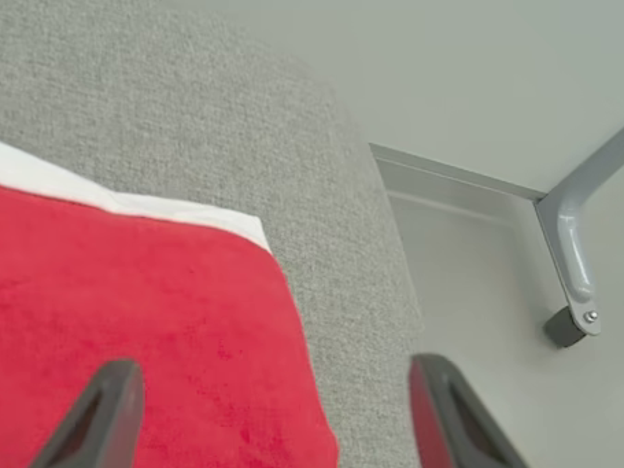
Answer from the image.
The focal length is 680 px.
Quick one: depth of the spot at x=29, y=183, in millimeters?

196 mm

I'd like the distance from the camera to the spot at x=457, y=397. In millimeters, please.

95 mm

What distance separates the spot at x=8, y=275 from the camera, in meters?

0.174 m

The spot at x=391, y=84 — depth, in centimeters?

78.8 cm

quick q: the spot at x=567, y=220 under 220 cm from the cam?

yes

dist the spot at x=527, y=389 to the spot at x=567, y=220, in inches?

10.3 in

